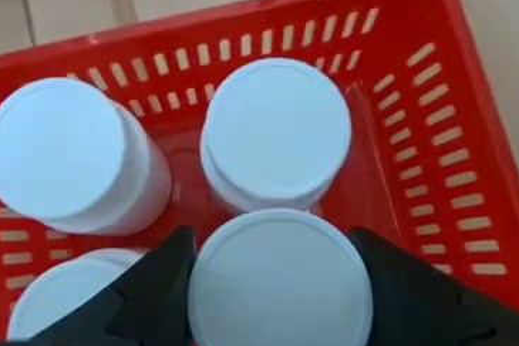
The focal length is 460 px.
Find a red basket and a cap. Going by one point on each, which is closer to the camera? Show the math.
Red basket: at (427, 188), depth ≈ 15.7 cm
Cap: at (53, 141), depth ≈ 11.1 cm
Depths: 11.1 < 15.7
Closer to the camera: cap
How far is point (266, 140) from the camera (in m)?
0.111
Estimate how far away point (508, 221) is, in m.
0.126
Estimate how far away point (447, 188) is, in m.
0.147
